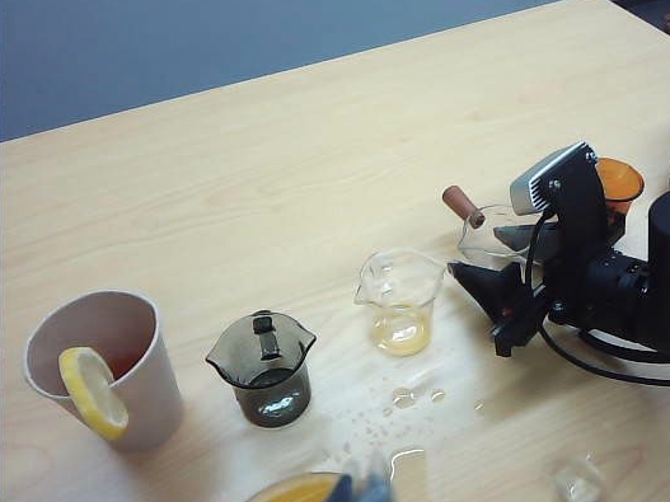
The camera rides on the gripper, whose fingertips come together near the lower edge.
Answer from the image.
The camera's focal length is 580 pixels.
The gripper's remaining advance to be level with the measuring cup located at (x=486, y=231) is 15 inches.
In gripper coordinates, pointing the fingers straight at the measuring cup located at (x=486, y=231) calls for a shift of 3 inches to the right and 5 inches down.
